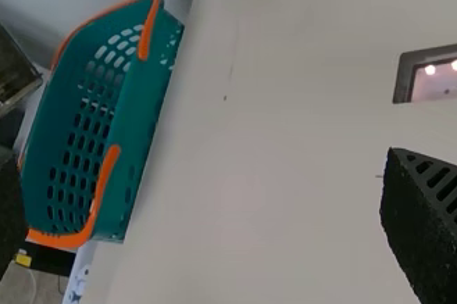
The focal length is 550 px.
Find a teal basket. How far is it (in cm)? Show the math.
Position in the image: (92, 132)
Edges: (59, 247), (129, 1)
Apparent span = √((129 - 59)² + (247 - 1)²) = 256 px
Actual span ≈ 39.6 cm
Distance from the camera = focal length × actual span / apparent span = 550 × 39.6 / 256 = 85.1 cm
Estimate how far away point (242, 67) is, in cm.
66.2
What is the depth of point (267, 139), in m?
0.59
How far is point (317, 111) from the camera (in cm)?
55.3
